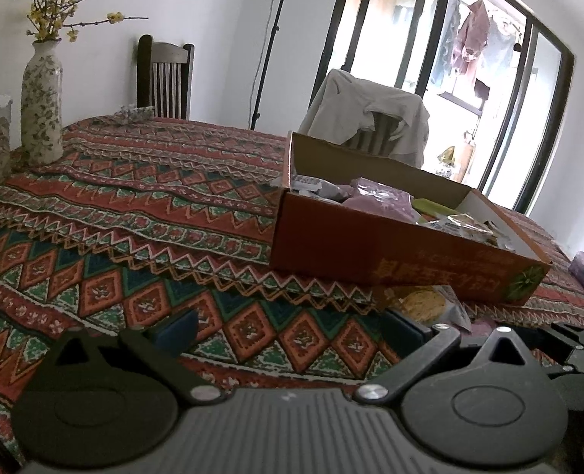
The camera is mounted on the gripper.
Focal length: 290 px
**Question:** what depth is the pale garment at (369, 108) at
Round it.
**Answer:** Approximately 110cm

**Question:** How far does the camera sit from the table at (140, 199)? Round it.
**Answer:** Approximately 28cm

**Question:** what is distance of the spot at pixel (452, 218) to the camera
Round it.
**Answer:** Approximately 29cm

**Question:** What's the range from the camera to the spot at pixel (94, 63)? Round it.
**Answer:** Approximately 46cm

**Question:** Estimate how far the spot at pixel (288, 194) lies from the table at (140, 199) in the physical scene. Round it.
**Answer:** Approximately 18cm

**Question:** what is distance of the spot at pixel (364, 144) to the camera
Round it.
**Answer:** Approximately 118cm

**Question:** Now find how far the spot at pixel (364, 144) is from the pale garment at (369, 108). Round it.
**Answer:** Approximately 16cm

